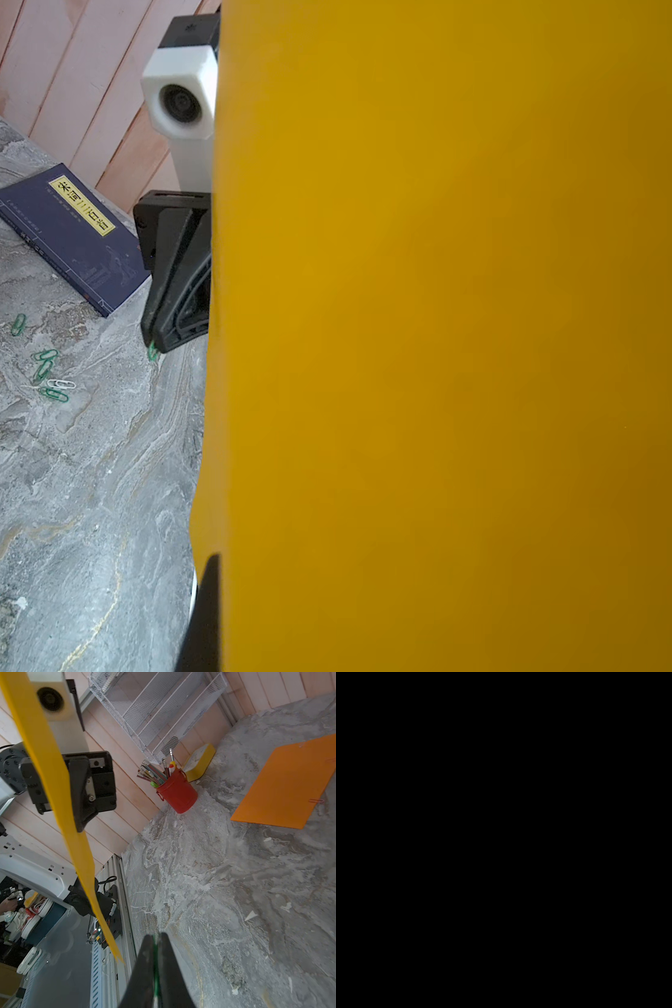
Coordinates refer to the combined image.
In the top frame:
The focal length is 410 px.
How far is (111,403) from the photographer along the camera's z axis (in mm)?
378

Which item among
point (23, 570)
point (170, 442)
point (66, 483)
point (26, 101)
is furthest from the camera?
point (26, 101)

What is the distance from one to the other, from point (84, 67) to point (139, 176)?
0.497ft

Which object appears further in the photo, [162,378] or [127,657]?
[162,378]

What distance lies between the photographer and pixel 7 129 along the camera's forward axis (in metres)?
0.450

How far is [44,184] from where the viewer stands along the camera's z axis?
1.426ft

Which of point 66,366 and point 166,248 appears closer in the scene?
point 166,248

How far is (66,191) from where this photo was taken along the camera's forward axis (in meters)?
0.454

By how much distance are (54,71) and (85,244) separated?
266 mm

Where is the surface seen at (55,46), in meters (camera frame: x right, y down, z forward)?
(-0.377, -0.373, 0.479)

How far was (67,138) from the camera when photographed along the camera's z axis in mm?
542

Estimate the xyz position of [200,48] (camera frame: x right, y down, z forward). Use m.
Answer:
(-0.062, -0.124, 0.178)

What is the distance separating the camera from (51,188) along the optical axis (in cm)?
43.8

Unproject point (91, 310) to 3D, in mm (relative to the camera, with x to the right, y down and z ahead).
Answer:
(-278, -27, 414)

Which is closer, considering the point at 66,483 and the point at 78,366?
the point at 66,483

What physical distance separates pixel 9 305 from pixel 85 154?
0.334 metres

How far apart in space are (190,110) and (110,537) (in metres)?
0.316

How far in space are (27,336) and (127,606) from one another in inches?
9.65

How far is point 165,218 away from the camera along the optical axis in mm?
222

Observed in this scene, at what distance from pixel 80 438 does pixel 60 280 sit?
183 mm

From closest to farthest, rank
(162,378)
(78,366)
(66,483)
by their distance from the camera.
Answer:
(66,483)
(78,366)
(162,378)

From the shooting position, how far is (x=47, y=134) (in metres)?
0.531

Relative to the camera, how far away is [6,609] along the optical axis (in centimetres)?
22.8
